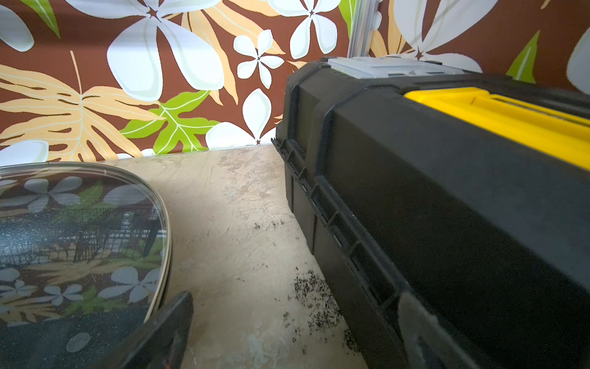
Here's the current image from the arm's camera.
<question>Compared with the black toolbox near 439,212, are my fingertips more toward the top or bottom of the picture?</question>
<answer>The fingertips are closer to the bottom edge than the black toolbox near 439,212.</answer>
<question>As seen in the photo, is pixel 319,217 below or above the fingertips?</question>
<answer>In the photo, pixel 319,217 is above the fingertips.</answer>
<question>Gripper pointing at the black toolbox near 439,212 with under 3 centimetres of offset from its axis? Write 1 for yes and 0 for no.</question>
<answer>0</answer>
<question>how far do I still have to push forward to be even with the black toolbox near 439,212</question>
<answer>Estimated 1.0 centimetres.</answer>
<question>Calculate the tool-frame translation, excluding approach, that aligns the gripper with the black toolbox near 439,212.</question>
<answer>It's 6.0 centimetres to the right and 4.0 centimetres up in the gripper's frame.</answer>
